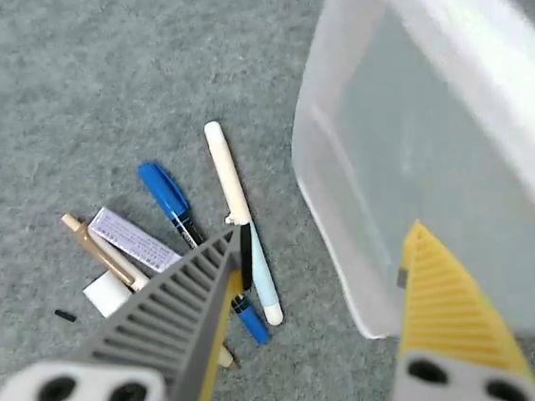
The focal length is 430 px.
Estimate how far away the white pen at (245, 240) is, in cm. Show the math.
Real size ≈ 14.0 cm
Edges: (207, 124), (274, 325)
Size in pixels = sqrt((274 - 207)^2 + (325 - 124)^2) = 212 px
Distance from the camera = focal length * real size / size in pixels = 430 * 14.0 / 212 = 28.4 cm
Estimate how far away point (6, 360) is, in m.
0.25
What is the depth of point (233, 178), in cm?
28.6
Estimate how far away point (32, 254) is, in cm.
26.2
